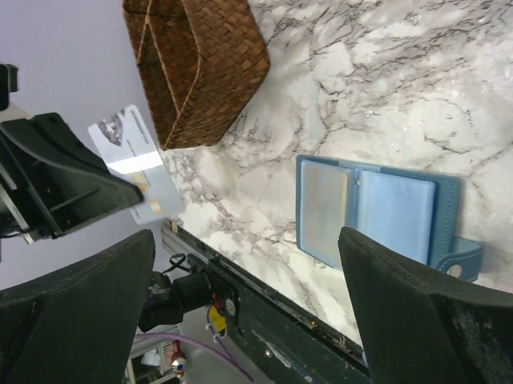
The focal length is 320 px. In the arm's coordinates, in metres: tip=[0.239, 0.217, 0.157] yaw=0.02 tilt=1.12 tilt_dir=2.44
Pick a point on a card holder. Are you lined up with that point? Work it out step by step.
Card holder: pixel (457, 256)
Where the gripper would land, going straight down: (409, 196)
Gap right in the picture ≈ 0.040 m
Gap up in the picture ≈ -0.028 m
Picture right, in the arm's axes = (cos(yaw), sin(yaw)) = (cos(0.02), sin(0.02)) = (1.000, 0.020)
Picture up, in the arm's axes = (-sin(yaw), cos(yaw)) = (-0.020, 1.000)
Move = gap right × picture right + gap up × picture up = 0.040 × (1.000, 0.020) + (-0.028) × (-0.020, 1.000) = (0.041, -0.027) m
Target = tip + move = (0.239, 0.217) + (0.041, -0.027) = (0.280, 0.190) m
Distance to move = √(0.041² + (-0.027)²) = 0.049 m
Lined up (within 0.02 m)? 0.049 ≥ 0.02, so no
